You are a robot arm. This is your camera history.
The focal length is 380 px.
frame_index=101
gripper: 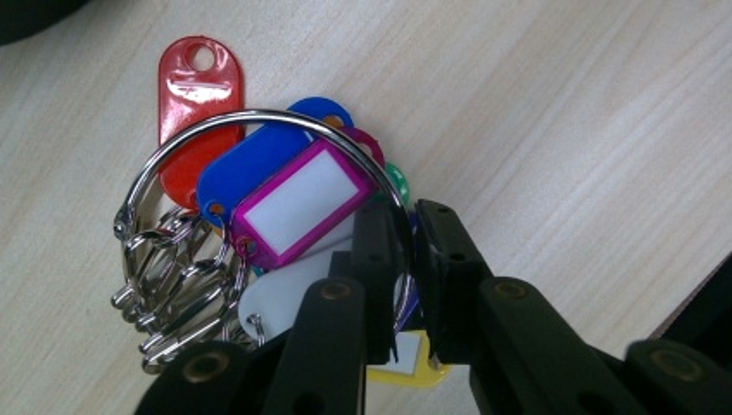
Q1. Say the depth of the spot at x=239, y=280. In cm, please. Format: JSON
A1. {"estimate_cm": 11}

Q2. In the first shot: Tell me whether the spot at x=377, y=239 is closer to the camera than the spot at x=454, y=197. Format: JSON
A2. {"estimate": true}

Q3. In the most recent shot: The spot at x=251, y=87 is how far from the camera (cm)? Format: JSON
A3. {"estimate_cm": 11}

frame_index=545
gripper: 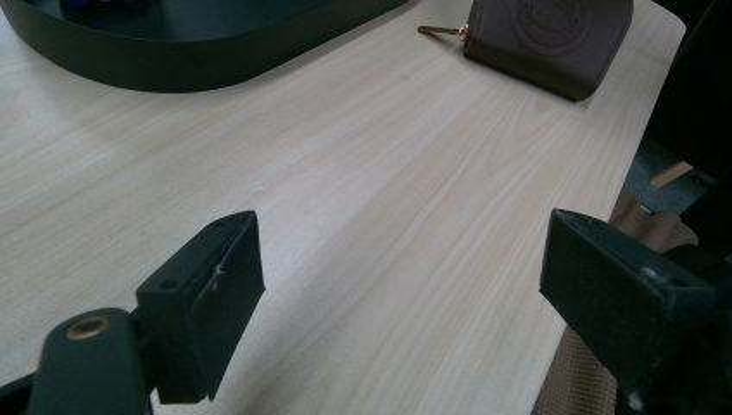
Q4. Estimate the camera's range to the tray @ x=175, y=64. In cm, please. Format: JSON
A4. {"estimate_cm": 17}

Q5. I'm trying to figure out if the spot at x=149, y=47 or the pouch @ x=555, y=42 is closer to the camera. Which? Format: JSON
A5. {"estimate": "spot at x=149, y=47"}

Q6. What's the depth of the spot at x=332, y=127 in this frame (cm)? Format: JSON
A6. {"estimate_cm": 20}

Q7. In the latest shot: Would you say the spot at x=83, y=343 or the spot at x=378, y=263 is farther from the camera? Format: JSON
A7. {"estimate": "spot at x=378, y=263"}

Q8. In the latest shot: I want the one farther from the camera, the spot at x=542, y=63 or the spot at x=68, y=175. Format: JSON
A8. {"estimate": "spot at x=542, y=63"}

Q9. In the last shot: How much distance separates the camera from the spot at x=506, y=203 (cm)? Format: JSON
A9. {"estimate_cm": 21}

